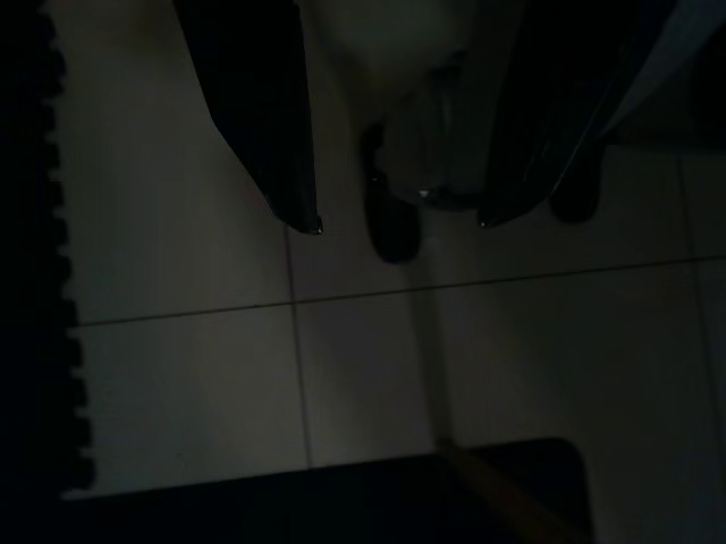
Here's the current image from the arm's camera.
Estimate depth: the surface at x=283, y=360.
Approx. 61.9 cm
Tell me how far it is between the surface at x=431, y=296 and the surface at x=107, y=338.
Approx. 45.0 cm
Give me the range from the camera to the surface at x=107, y=338.
Approx. 61.0 cm
distance from camera to the surface at x=287, y=334?
Approx. 62.0 cm
Depth of the surface at x=104, y=461 from the viewer?
Approx. 60.1 cm
From the camera, how far is the surface at x=91, y=442?
Approx. 60.1 cm
